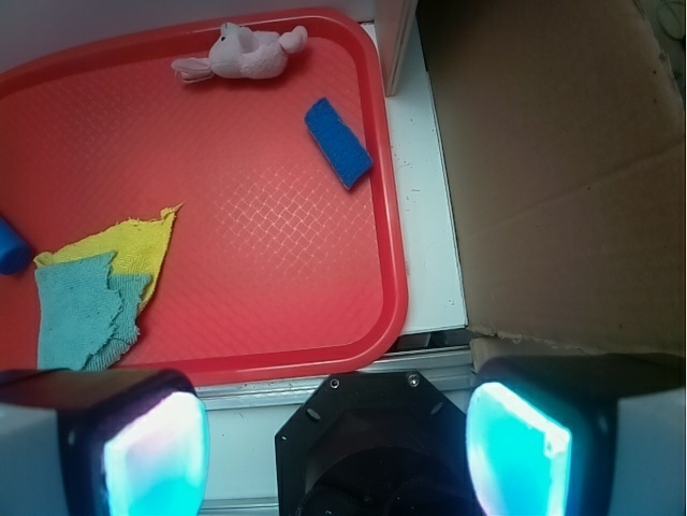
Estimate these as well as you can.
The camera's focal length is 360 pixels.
Please tell me the depth of point x=379, y=40 as seen from the camera. Use millimetres. Return JSON.

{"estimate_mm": 296}

For this image, determine the depth of point x=86, y=363. Use millimetres. Return JSON.

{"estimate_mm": 291}

depth from camera for point x=43, y=113
Use millimetres. Return JSON.

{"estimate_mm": 314}

Please tell me the depth of point x=110, y=169 as seen from the camera. Use millimetres. Return JSON.

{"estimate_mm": 308}

Please tell me the depth of point x=458, y=227 as seen from the camera. Use millimetres. Return JSON.

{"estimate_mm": 286}

depth from camera for point x=196, y=337
Use millimetres. Return JSON.

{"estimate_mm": 296}

